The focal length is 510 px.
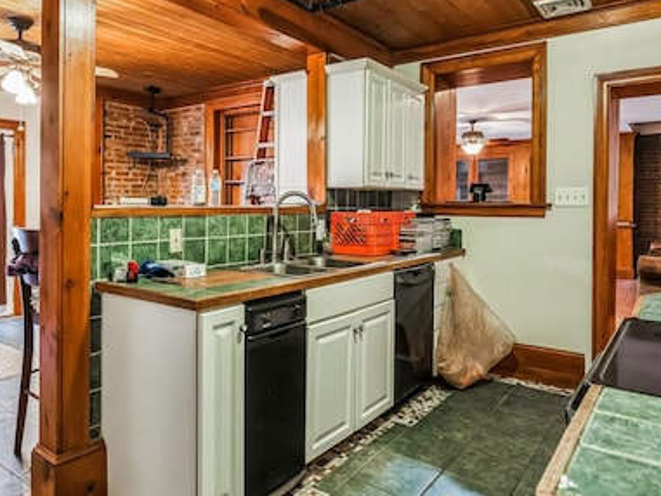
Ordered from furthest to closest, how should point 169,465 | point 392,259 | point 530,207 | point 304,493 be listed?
1. point 530,207
2. point 392,259
3. point 304,493
4. point 169,465

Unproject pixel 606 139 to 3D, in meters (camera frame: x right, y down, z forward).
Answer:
(1.75, -0.71, 3.32)

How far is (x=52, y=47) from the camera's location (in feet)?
5.88

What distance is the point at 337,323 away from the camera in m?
2.39

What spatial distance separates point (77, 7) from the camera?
1822 millimetres

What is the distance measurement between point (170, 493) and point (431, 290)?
6.60 feet

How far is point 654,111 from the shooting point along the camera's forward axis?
743cm

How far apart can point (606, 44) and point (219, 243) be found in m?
2.73

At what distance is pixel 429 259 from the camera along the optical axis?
326 centimetres

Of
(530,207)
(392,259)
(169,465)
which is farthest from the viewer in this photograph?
(530,207)

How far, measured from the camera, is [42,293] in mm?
1931

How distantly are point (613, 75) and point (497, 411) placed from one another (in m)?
2.19

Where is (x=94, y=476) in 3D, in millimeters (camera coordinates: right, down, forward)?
(-937, 892, 2030)

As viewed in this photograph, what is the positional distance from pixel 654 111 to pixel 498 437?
669 centimetres

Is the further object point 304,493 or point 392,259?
point 392,259

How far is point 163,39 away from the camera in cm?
371

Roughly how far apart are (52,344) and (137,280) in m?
0.39

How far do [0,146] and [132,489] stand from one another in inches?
169

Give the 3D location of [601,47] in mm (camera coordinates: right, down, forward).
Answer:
(1719, -1293, 3271)

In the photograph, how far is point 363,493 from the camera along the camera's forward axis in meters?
2.19

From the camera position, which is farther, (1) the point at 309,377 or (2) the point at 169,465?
(1) the point at 309,377

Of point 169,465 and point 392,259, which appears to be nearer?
point 169,465

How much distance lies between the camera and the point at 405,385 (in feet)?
9.96
